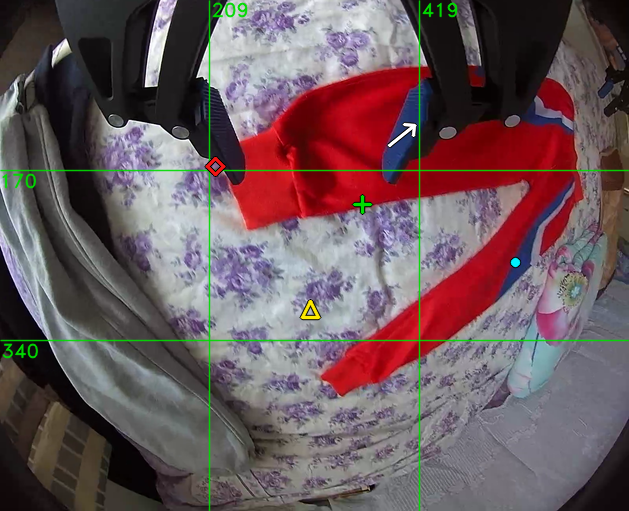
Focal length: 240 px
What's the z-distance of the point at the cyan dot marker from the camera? Around 296 mm.
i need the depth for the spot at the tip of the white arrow Around 75 mm.
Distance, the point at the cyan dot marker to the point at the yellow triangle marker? Around 342 mm.
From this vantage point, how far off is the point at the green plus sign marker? Around 227 mm.
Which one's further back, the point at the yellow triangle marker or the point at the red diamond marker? The point at the yellow triangle marker.
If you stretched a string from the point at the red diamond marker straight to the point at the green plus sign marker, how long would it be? Around 140 mm.
